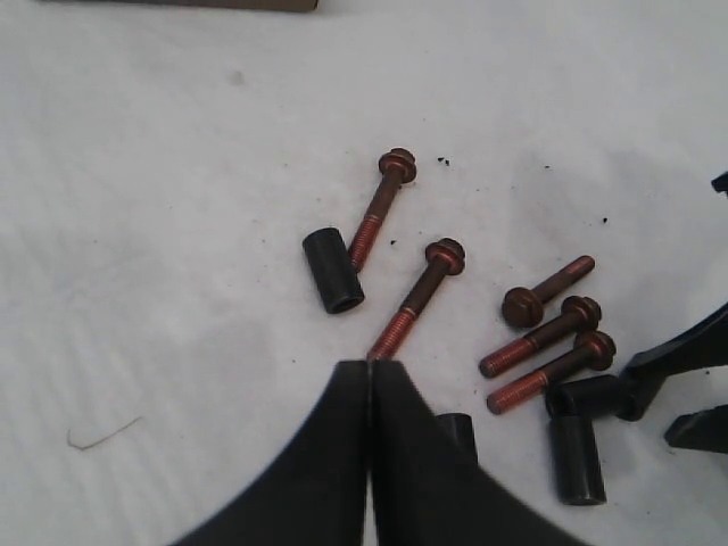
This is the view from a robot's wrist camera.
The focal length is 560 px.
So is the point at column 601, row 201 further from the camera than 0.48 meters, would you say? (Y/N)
N
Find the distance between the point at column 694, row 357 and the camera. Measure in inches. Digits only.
9.4
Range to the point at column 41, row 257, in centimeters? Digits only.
20.5
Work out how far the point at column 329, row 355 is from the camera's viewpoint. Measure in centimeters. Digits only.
22.9
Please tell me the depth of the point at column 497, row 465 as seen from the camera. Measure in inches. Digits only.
9.2
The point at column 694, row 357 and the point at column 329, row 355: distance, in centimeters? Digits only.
15.3
